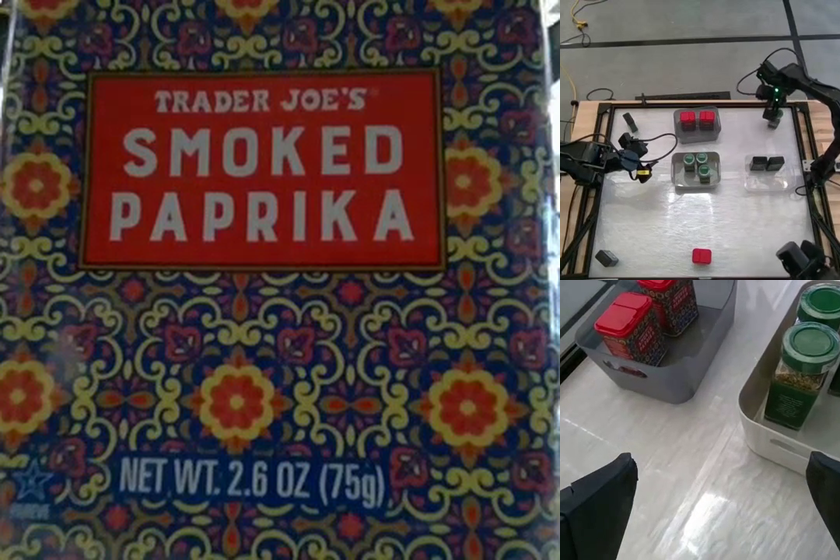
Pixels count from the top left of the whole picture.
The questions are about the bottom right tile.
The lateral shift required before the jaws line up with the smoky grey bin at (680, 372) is 29 mm left.
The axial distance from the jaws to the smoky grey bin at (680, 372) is 169 mm.
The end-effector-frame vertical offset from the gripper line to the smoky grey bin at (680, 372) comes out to 14 mm up.
